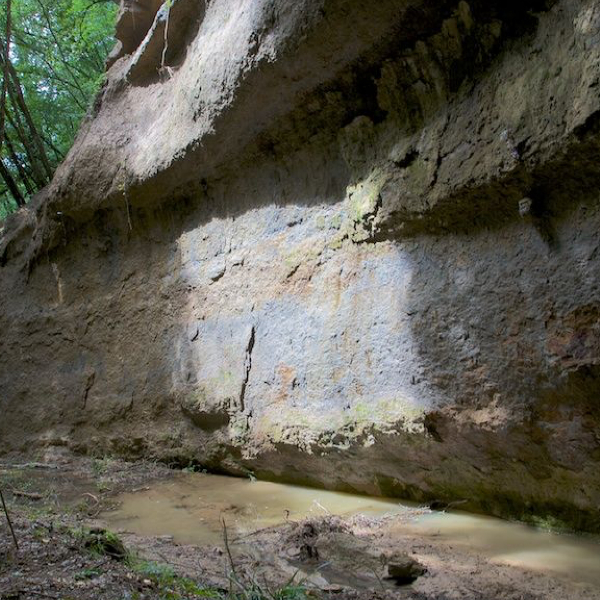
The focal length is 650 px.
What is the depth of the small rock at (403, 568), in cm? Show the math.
Endpoints: (385, 570), (427, 570)
Actual span ≈ 21.7 cm
Apparent span = 427 − 385 = 42 px
Distance from the camera = focal length × actual span / apparent span = 650 × 21.7 / 42 = 335.8 cm
